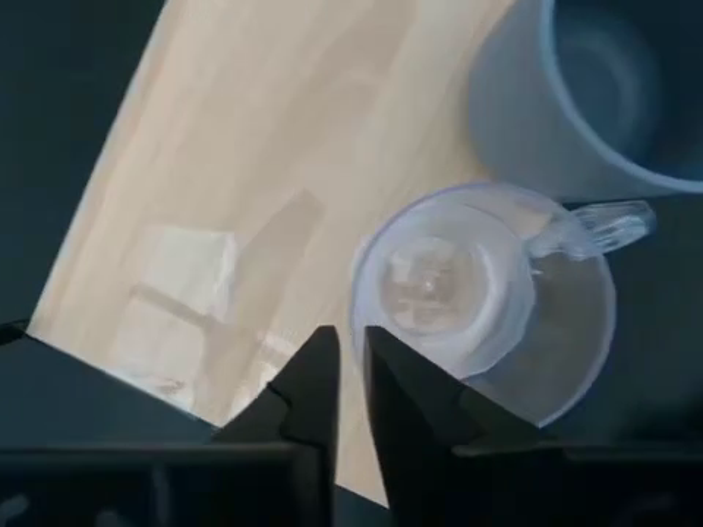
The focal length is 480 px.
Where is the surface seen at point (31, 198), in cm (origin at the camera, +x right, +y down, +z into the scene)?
(-16.8, -3.4, 23.3)

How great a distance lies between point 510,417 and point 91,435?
0.759 feet

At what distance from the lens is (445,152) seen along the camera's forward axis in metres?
0.22

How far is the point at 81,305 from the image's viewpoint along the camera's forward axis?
0.713 ft

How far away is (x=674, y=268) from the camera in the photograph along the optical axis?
249 millimetres

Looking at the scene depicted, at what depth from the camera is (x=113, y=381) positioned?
22.5 cm

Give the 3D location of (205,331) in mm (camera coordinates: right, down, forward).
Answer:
(-70, 32, 221)

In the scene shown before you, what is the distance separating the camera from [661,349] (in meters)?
0.25

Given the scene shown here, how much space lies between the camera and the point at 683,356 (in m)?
0.25

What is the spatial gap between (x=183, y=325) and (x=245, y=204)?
65 millimetres

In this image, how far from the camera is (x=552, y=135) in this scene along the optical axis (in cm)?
14.5

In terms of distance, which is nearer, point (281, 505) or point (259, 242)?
point (281, 505)

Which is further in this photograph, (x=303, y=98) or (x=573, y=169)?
(x=303, y=98)

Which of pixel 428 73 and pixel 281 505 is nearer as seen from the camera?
pixel 281 505

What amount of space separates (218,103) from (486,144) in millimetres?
120

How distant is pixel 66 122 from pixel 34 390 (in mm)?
139

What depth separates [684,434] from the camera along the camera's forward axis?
0.825 feet

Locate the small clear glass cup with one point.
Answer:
(466,294)
